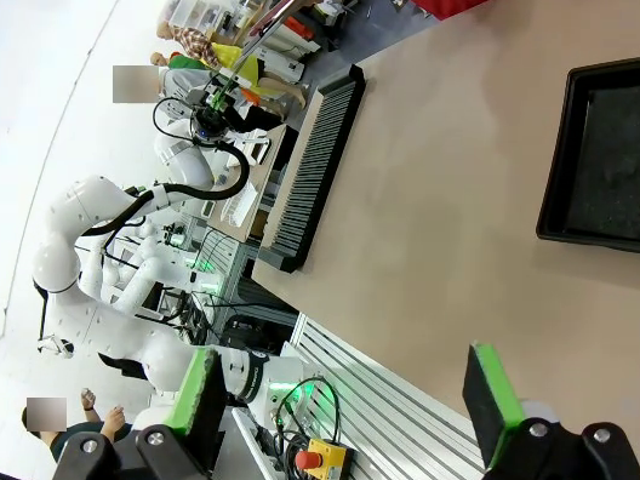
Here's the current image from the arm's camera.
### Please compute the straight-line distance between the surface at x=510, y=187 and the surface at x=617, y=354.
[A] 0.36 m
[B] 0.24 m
B

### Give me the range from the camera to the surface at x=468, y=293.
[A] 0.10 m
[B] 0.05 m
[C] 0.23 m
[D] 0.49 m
D

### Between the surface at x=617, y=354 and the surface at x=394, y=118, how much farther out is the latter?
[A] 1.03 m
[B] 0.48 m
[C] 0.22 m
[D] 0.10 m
B

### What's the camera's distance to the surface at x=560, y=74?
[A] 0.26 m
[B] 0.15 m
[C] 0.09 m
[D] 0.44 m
D

